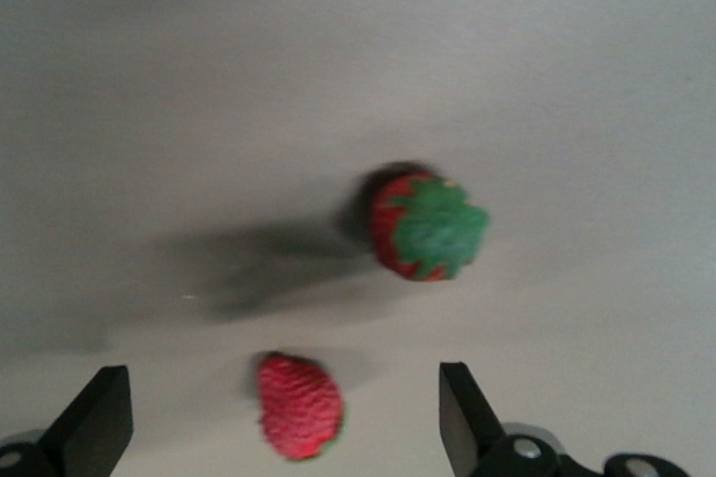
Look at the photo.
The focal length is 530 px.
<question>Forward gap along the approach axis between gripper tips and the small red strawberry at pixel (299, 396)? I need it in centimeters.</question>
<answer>2.0 cm</answer>
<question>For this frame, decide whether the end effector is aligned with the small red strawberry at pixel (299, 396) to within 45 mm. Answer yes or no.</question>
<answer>Yes</answer>
